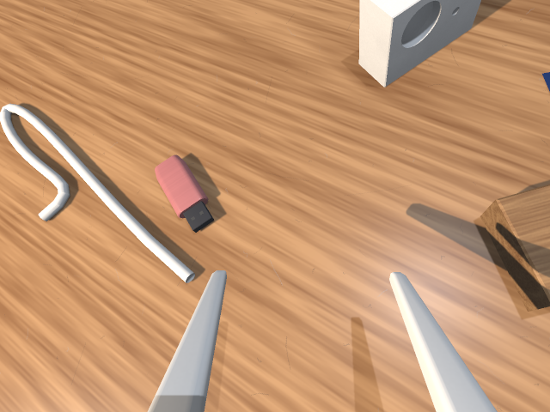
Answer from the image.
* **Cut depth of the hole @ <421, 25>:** 0.2 inches
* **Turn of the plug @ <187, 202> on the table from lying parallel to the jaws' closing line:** 56 degrees
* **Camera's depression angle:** 66 degrees
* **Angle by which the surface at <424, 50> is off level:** 90 degrees
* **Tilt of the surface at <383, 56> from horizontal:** 89 degrees
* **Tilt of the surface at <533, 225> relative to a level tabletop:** 0 degrees
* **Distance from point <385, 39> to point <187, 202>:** 5.1 inches
